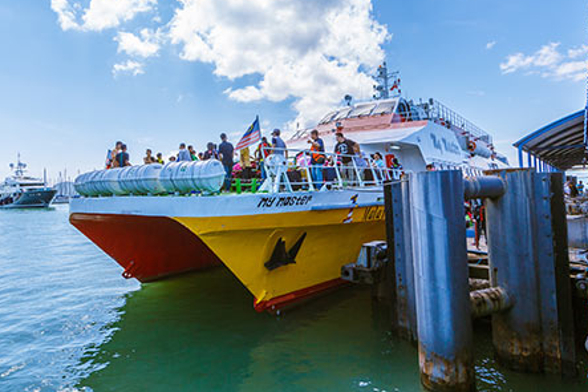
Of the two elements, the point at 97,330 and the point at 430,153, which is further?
the point at 430,153

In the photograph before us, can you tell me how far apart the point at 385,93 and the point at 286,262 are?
1777 cm

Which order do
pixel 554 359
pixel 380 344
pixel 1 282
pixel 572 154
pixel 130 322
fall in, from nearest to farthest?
1. pixel 554 359
2. pixel 380 344
3. pixel 130 322
4. pixel 1 282
5. pixel 572 154

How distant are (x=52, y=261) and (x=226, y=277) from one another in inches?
442

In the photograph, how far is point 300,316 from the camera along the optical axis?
8.62 meters

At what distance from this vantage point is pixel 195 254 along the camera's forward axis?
12.6 meters

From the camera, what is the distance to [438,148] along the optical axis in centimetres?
1621

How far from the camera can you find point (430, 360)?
542 centimetres

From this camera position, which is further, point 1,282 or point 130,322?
point 1,282

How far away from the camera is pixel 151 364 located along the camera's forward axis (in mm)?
6690

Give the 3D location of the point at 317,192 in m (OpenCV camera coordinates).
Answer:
(0.43, -0.09, 7.75)

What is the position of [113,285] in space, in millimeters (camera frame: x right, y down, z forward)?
(-5733, 2789, 12865)

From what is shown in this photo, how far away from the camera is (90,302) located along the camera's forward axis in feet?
35.4

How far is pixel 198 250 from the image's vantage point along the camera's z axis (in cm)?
1261

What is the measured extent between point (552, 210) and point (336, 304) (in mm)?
4934

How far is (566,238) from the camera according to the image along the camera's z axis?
19.3ft

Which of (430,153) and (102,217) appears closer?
(102,217)

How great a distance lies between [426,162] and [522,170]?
8.66 metres

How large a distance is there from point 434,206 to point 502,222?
4.35 ft

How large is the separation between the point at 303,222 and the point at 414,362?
287cm

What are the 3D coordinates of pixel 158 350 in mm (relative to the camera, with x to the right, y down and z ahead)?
(-2402, 2697, 7280)

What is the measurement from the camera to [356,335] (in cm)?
768

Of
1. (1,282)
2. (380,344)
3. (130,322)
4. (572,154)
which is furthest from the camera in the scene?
(572,154)
